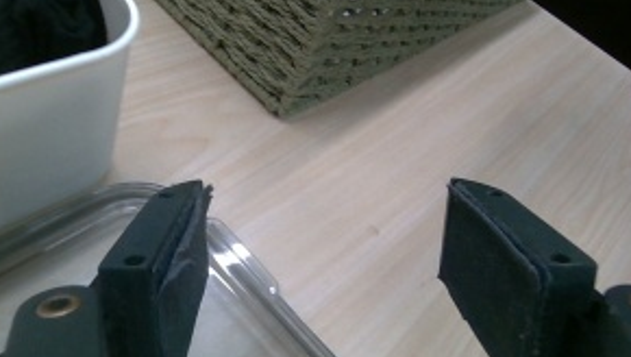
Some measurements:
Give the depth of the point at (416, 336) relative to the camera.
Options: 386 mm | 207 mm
207 mm
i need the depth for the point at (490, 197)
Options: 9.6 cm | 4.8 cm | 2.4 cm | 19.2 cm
9.6 cm
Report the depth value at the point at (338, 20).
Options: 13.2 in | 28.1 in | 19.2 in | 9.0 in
9.0 in
